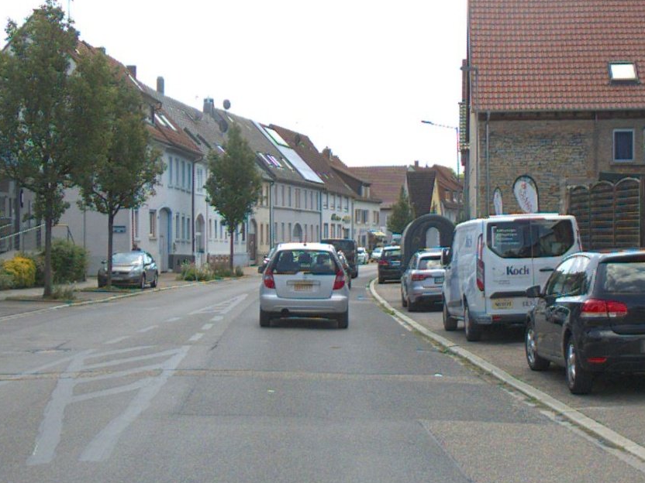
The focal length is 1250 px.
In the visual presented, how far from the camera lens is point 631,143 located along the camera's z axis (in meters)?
54.2

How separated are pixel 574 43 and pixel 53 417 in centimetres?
4818

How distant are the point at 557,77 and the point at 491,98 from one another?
123 inches

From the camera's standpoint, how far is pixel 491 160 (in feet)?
179

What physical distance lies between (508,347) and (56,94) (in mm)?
23316

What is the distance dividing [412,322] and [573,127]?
95.1 feet

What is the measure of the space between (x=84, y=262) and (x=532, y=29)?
886 inches

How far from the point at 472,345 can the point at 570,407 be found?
778 cm

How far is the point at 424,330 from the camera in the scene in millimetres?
25062

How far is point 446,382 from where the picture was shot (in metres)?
15.1

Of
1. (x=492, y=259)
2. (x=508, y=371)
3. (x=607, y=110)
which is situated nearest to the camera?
(x=508, y=371)

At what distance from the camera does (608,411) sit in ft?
40.1

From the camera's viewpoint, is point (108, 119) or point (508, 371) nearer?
point (508, 371)

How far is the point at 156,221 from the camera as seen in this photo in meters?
65.7

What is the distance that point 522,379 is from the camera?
50.5 feet

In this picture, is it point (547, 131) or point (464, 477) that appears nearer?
point (464, 477)

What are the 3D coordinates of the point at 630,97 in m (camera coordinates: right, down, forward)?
(13.26, -5.94, 54.09)

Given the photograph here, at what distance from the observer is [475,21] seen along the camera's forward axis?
57.4 m

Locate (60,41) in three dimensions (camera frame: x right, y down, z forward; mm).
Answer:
(-8297, -6062, 39557)

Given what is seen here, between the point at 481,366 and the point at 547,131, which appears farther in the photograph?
the point at 547,131

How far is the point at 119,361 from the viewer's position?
1735 cm

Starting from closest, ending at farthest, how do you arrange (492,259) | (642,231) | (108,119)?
(492,259), (642,231), (108,119)

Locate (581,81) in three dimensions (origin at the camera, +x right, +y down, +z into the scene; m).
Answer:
(11.31, -6.67, 54.91)
